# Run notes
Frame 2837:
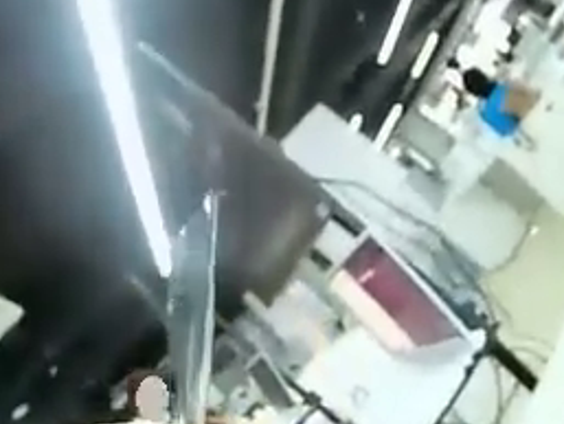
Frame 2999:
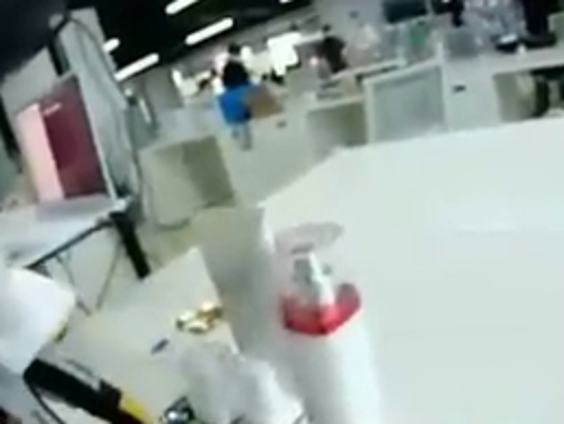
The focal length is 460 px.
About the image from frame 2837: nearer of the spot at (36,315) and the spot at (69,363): spot at (36,315)
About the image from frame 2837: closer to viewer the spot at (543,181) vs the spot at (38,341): spot at (543,181)
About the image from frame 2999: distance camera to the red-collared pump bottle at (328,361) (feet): 0.8
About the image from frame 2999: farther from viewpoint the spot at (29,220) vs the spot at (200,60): spot at (200,60)
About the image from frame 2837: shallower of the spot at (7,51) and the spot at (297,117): spot at (7,51)
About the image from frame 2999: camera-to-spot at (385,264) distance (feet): 1.8
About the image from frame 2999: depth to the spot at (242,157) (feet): 10.3
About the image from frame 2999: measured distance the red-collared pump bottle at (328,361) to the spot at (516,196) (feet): 1.6
